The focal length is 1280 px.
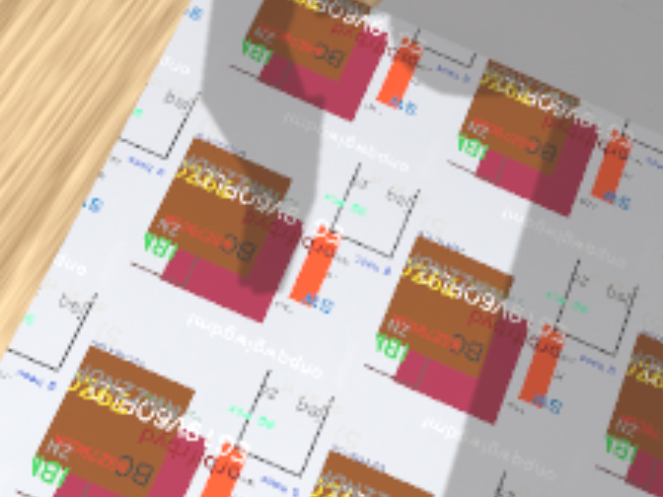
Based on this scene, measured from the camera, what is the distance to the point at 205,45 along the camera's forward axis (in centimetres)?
29.6

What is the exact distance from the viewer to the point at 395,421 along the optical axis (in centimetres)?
26.8

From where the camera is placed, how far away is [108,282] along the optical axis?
26.9cm

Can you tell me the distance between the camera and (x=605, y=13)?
12.63 inches

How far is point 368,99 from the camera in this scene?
0.30 m
